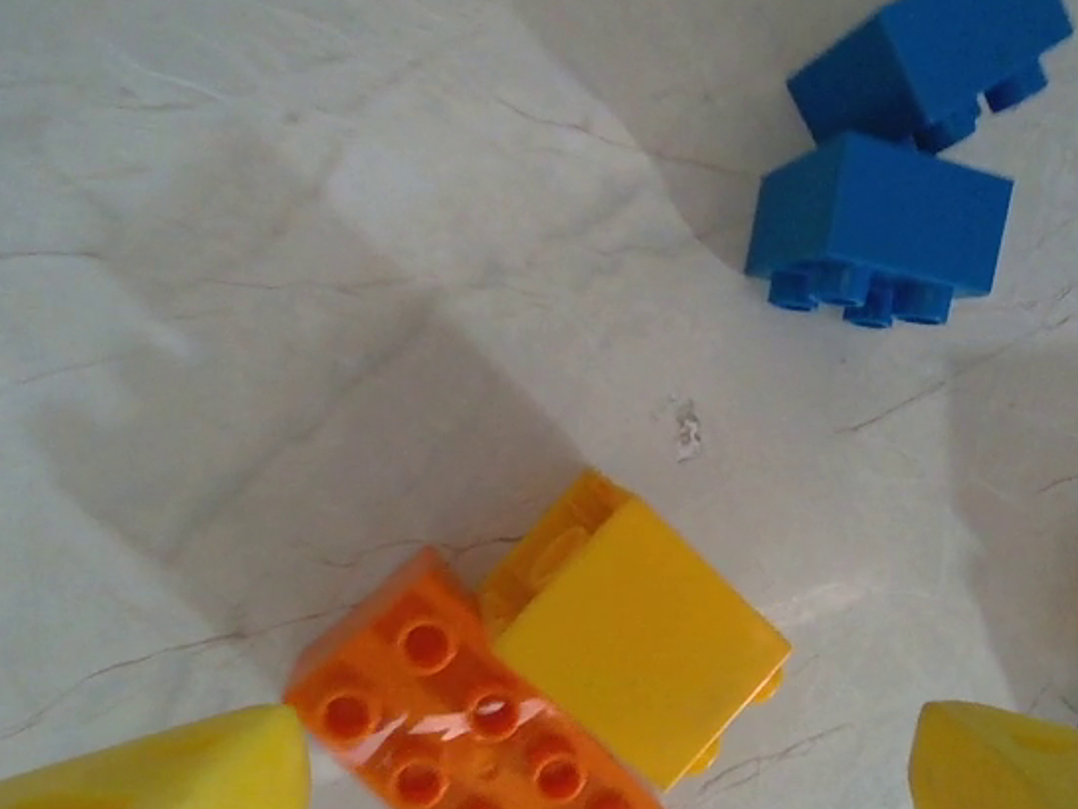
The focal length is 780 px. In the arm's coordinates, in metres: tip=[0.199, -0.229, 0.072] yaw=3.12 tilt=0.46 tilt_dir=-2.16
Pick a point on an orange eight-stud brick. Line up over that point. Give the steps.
Orange eight-stud brick: at (475, 796)
Going straight down, the gripper lands at: (564, 674)
Gap right in the image ≈ -0.012 m
Gap up in the image ≈ -0.024 m
Image right, in the arm's axes = (cos(yaw), sin(yaw)) = (cos(3.12), sin(3.12)) = (-1.000, 0.022)
Image up, in the arm's axes = (-sin(yaw), cos(yaw)) = (-0.022, -1.000)
Move = gap right × image right + gap up × image up = -0.012 × (-1.000, 0.022) + (-0.024) × (-0.022, -1.000) = (0.013, 0.024) m
Goal = tip + move = (0.199, -0.229) + (0.013, 0.024) = (0.212, -0.205) m
Length of the move = √(0.013² + 0.024²) = 0.027 m
Lined up before moving (within 0.02 m)? 0.027 ≥ 0.02, so no
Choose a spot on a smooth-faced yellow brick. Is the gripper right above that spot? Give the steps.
Smooth-faced yellow brick: at (633, 649)
Going straight down, the gripper lands at: (564, 674)
Gap right in the image ≈ 0.010 m
Gap up in the image ≈ 0.003 m
Image right, in the arm's axes = (cos(yaw), sin(yaw)) = (cos(3.12), sin(3.12)) = (-1.000, 0.022)
Image up, in the arm's axes = (-sin(yaw), cos(yaw)) = (-0.022, -1.000)
Move = gap right × image right + gap up × image up = 0.010 × (-1.000, 0.022) + 0.003 × (-0.022, -1.000) = (-0.010, -0.003) m
Goal = tip + move = (0.199, -0.229) + (-0.010, -0.003) = (0.189, -0.232) m
Length of the move = √((-0.010)² + (-0.003)²) = 0.010 m
Lined up (within 0.02 m)? 0.010 < 0.02, so yes
